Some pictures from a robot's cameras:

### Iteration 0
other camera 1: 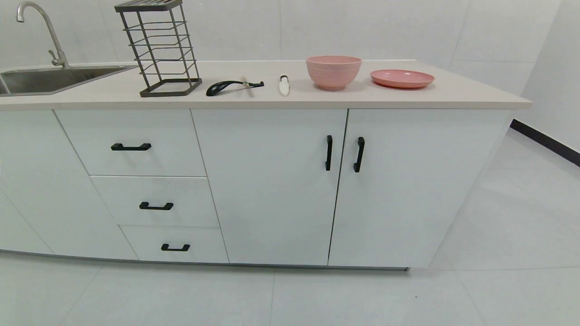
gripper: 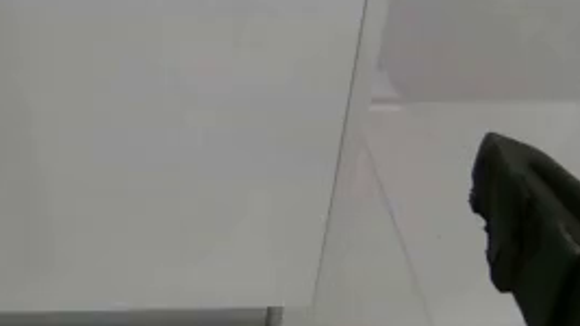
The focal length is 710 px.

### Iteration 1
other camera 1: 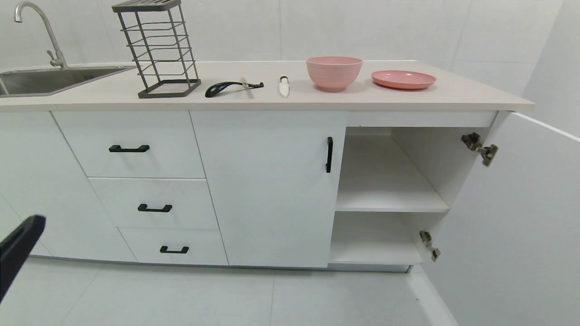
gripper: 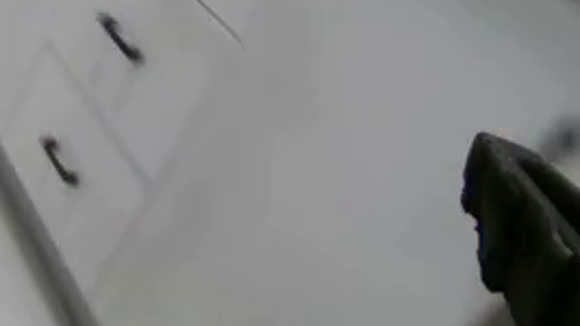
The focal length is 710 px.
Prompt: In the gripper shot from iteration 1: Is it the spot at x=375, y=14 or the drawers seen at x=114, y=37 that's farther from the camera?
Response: the drawers seen at x=114, y=37

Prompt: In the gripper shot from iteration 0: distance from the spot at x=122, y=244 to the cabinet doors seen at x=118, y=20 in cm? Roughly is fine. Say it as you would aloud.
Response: twenty-five centimetres

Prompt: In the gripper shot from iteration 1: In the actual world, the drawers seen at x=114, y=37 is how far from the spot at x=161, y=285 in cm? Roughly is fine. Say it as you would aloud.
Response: thirty-five centimetres

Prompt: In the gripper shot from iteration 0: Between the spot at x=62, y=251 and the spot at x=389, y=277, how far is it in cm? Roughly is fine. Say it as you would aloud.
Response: forty-five centimetres

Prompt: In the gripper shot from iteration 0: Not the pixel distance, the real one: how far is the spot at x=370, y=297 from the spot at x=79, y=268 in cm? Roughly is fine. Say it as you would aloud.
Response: thirty-nine centimetres

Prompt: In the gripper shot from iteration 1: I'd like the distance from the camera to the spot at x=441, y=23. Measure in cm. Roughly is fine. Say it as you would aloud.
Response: sixty-five centimetres

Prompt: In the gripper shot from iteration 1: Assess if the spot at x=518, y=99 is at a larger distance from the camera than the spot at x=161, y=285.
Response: no

